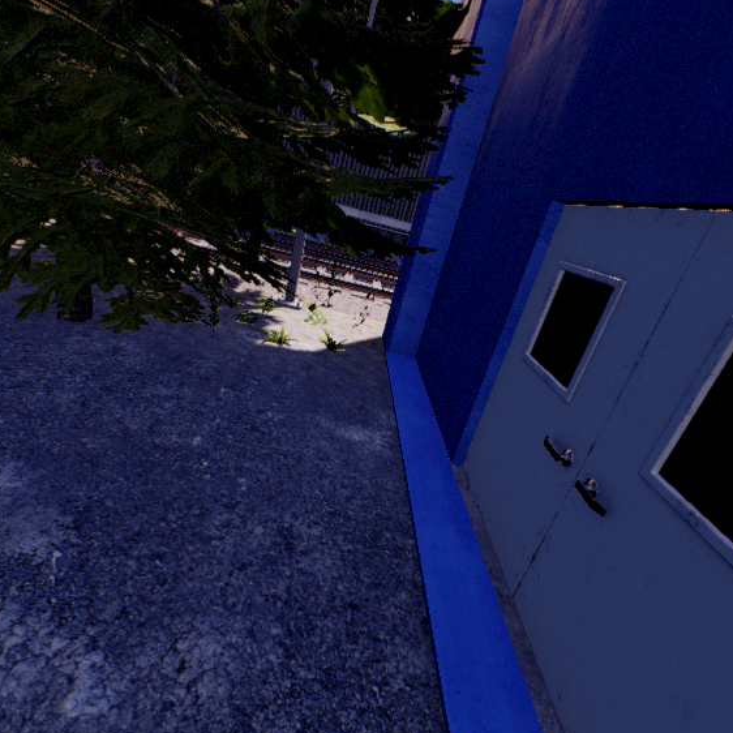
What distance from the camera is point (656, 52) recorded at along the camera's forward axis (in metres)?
2.39

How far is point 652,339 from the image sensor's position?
2.07 meters

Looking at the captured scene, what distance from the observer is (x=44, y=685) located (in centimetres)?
178

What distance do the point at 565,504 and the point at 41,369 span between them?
4668 mm

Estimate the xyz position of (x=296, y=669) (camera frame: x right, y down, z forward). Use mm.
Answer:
(-352, 1539, 2080)

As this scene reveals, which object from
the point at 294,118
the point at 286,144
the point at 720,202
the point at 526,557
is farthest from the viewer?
the point at 286,144

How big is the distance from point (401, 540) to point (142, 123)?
326cm

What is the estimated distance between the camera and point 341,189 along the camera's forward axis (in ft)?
10.6

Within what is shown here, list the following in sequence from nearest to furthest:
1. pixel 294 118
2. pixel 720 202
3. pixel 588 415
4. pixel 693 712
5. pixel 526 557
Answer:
pixel 693 712 → pixel 720 202 → pixel 588 415 → pixel 526 557 → pixel 294 118

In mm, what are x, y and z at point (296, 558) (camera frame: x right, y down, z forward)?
(-456, 1265, 2708)

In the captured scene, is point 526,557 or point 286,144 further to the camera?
point 286,144

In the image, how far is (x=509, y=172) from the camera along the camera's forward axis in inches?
172

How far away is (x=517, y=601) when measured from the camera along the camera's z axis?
8.85ft

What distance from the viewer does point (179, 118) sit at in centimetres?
262

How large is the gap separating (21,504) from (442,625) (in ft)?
8.89

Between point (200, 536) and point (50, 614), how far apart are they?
0.82 metres

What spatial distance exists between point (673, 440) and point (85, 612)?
116 inches

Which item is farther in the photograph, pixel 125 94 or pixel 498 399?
pixel 498 399

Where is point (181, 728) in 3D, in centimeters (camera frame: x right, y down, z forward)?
(-79, 156, 176)

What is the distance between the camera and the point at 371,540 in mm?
3012

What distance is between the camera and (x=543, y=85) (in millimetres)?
3971

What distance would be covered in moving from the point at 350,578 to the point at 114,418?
97.3 inches
